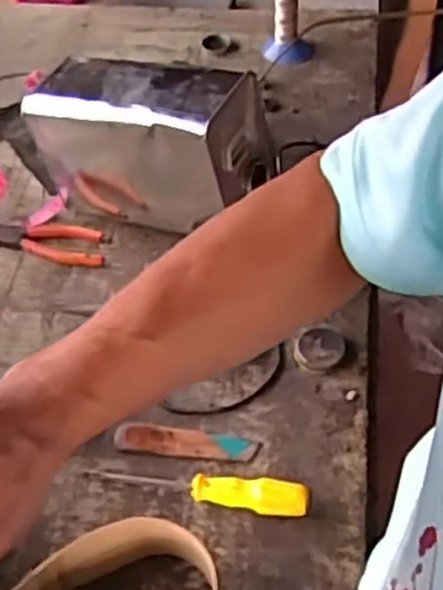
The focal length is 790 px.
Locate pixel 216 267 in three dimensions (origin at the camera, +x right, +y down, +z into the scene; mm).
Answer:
(-3, -14, 387)

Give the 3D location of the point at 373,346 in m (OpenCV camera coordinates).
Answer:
(0.155, 0.052, 0.813)

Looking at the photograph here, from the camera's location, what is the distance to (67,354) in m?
0.349

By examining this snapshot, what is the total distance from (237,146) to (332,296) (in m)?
0.407

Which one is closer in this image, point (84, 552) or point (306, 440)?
point (84, 552)

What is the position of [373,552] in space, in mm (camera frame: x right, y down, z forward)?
(124, 211, 650)

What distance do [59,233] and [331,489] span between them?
0.440 m

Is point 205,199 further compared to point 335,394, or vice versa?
point 205,199

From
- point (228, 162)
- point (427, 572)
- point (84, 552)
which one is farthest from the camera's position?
point (228, 162)

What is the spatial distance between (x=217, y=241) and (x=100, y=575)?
1.222ft

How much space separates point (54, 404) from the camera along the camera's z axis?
1.072 ft

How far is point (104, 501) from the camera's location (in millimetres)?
699

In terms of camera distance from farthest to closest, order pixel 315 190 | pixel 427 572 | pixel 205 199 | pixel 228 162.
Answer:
pixel 205 199 → pixel 228 162 → pixel 315 190 → pixel 427 572

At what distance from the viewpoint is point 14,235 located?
92.0cm

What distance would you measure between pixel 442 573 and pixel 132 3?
1110mm

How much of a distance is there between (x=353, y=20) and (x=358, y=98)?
0.626 feet

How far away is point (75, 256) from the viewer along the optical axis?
0.907m

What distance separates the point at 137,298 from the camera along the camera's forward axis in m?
0.375

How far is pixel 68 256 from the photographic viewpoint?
0.907 meters

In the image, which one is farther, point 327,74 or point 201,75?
point 327,74

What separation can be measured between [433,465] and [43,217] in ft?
2.164

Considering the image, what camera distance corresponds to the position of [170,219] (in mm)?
915

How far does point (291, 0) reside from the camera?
108.6 centimetres
